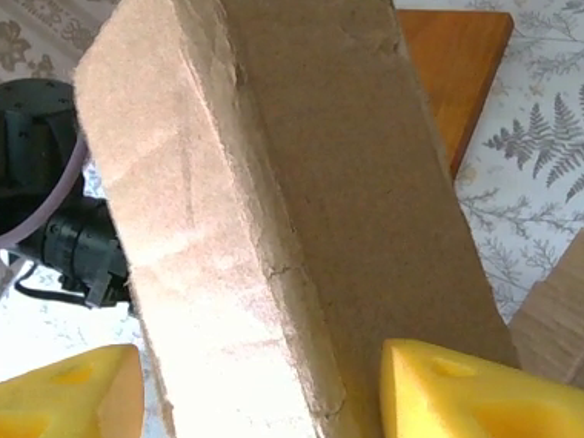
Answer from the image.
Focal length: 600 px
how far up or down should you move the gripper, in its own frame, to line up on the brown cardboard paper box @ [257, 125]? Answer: up by 32 mm
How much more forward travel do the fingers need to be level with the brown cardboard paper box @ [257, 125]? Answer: 21 mm
